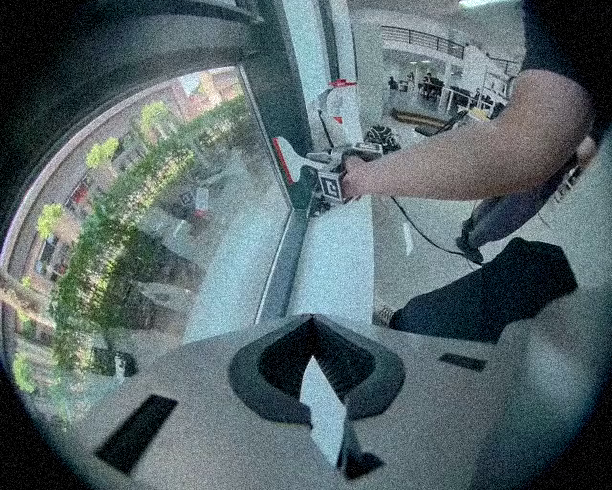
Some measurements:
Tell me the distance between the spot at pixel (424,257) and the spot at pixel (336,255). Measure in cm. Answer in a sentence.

Between the spot at pixel (424,257) and the spot at pixel (336,255), the distance is 77.4 centimeters.

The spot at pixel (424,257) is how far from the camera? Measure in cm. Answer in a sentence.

The camera is separated from the spot at pixel (424,257) by 86.8 centimeters.

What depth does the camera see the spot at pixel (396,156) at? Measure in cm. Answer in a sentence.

In camera coordinates, the spot at pixel (396,156) has a depth of 18.4 centimeters.

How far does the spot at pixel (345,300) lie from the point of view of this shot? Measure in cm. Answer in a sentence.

The estimated depth of the spot at pixel (345,300) from the camera is 47.4 centimeters.

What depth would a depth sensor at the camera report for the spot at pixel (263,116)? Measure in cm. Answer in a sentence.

The spot at pixel (263,116) sits 32.4 centimeters from the camera.

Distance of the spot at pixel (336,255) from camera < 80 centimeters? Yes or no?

yes

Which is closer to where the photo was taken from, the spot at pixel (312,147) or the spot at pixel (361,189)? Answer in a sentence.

Between the spot at pixel (312,147) and the spot at pixel (361,189), the lens is nearest to the spot at pixel (361,189).

